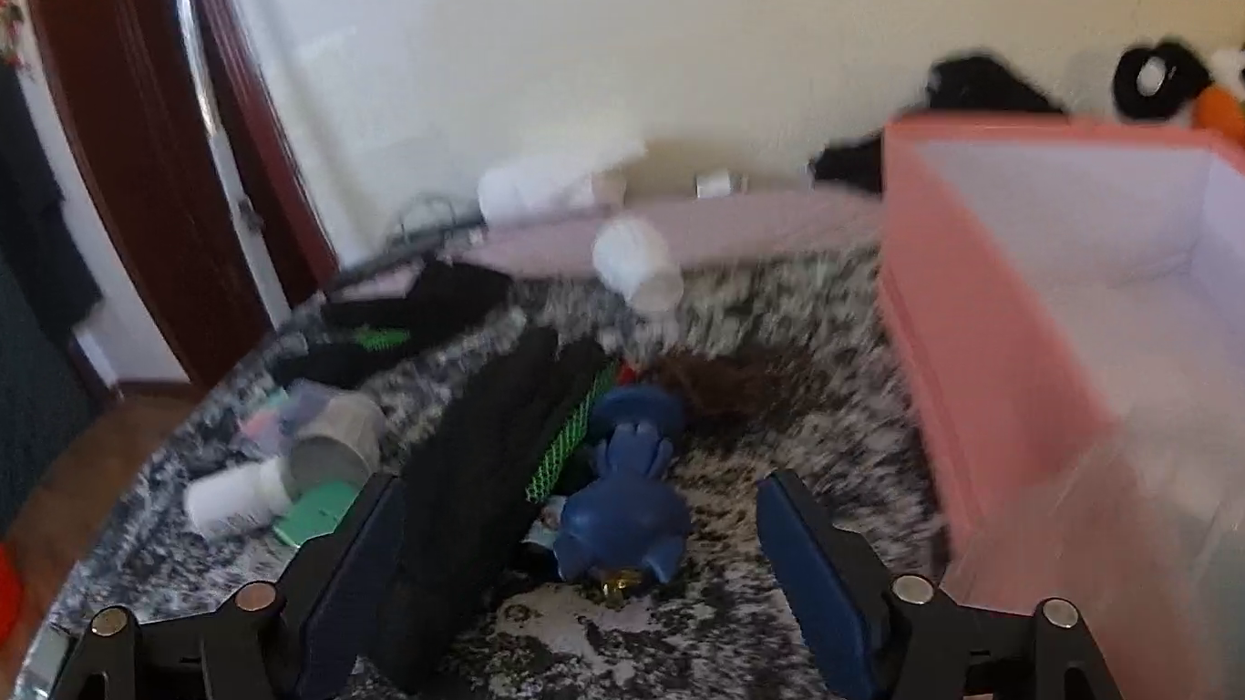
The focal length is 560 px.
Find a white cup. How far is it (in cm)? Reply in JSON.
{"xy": [643, 260], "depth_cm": 39.4}
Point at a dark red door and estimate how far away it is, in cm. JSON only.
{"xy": [132, 105], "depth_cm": 99.3}
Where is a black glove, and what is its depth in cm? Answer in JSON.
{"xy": [487, 489], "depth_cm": 26.4}
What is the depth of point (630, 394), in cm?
28.7
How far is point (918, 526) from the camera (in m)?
0.210
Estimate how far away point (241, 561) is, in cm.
28.7
